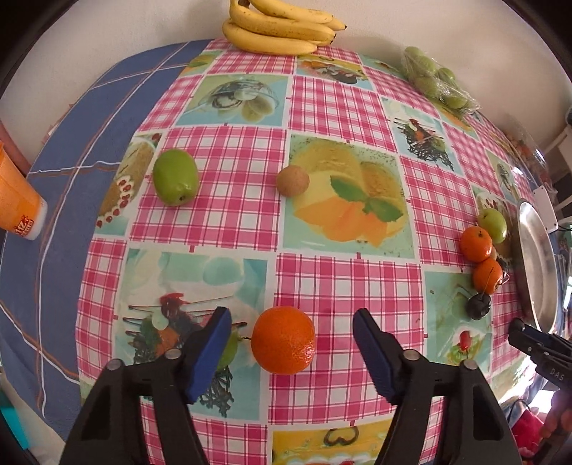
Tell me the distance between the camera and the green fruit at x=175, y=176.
136 millimetres

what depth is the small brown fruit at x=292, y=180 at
155 millimetres

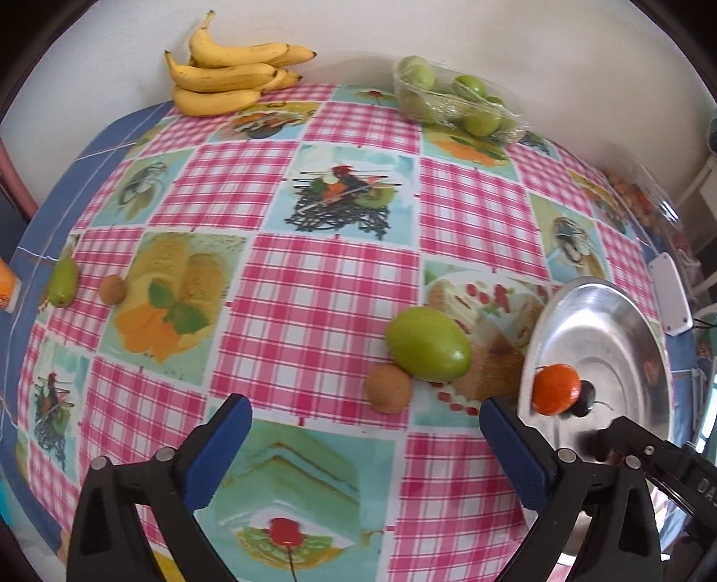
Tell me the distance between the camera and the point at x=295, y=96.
301 millimetres

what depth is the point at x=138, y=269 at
177 millimetres

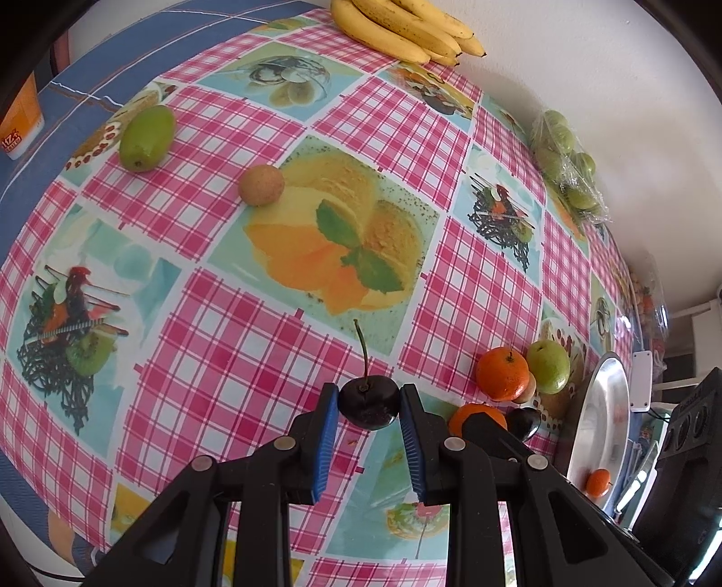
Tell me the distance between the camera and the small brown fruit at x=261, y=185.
128 millimetres

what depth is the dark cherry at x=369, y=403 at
113 millimetres

